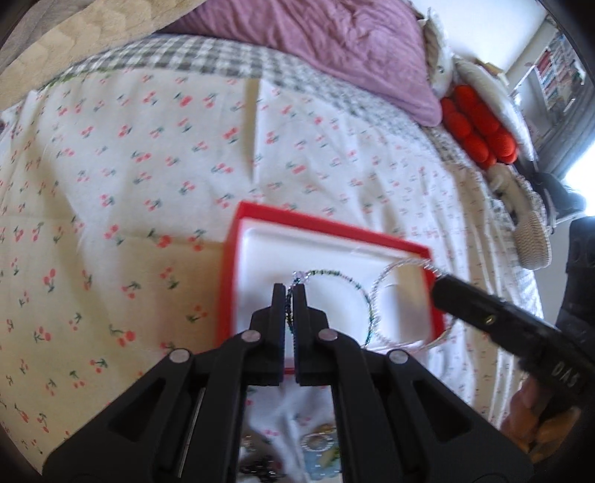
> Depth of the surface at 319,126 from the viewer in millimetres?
approximately 248 millimetres
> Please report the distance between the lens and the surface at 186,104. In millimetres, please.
approximately 187 millimetres
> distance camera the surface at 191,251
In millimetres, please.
approximately 153 millimetres
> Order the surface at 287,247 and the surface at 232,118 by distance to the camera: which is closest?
the surface at 287,247
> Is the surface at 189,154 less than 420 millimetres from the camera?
yes
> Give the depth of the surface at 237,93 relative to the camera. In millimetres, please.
approximately 207 millimetres
